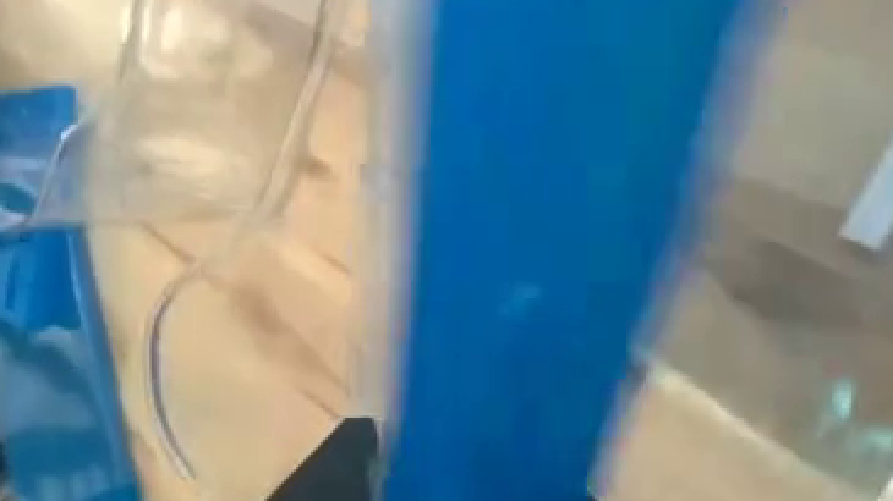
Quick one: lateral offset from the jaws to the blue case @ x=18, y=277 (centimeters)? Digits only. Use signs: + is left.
+21.2

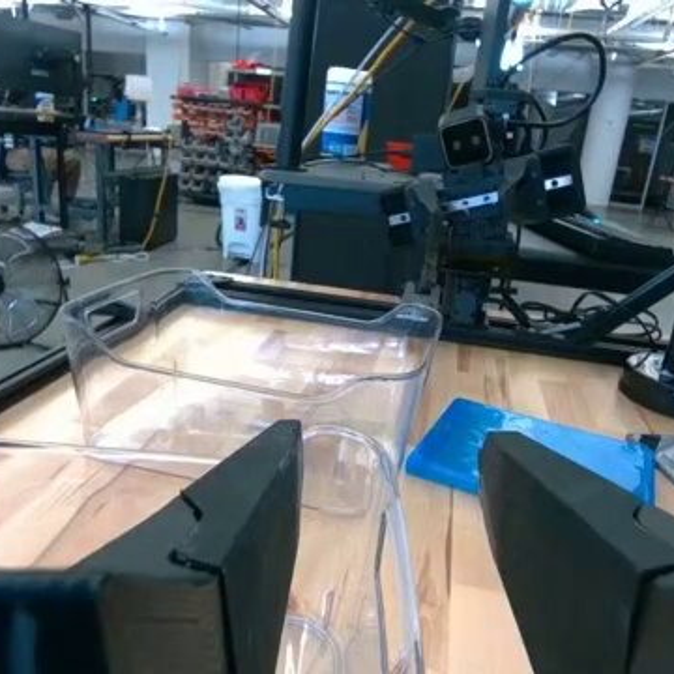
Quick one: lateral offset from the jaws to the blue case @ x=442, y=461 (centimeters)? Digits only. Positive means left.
-6.9

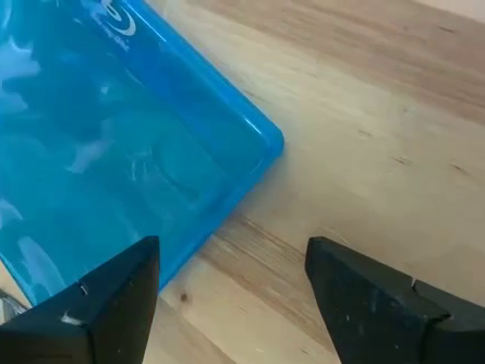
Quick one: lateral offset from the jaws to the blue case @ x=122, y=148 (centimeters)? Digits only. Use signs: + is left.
+4.2

